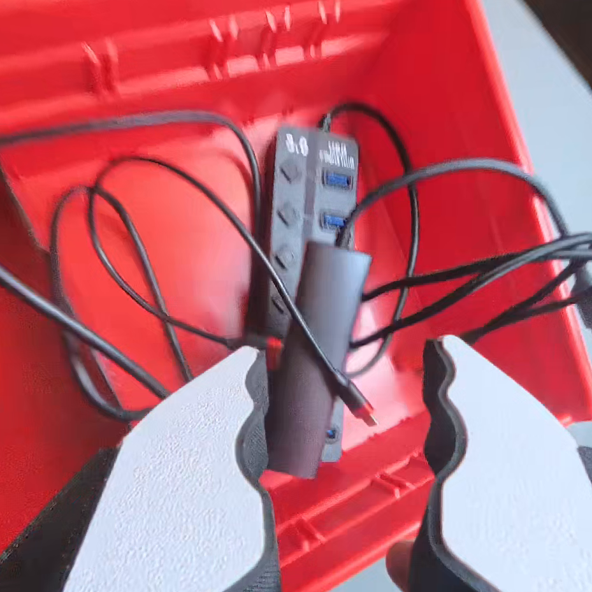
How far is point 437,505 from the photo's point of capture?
7.4cm

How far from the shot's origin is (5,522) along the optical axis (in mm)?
239

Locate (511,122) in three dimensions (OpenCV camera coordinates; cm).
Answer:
(9.2, -6.9, 22.2)

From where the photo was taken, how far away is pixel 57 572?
0.226 ft

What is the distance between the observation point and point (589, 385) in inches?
8.47

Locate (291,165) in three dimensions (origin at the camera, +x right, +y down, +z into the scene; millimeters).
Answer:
(1, -61, 276)

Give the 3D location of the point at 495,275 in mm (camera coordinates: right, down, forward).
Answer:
(68, -5, 170)

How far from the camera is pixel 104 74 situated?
21.8cm

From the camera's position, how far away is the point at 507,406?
0.10 m

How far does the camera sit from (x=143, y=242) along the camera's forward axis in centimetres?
27.6

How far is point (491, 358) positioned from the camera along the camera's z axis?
0.875 ft

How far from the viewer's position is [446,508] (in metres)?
0.07
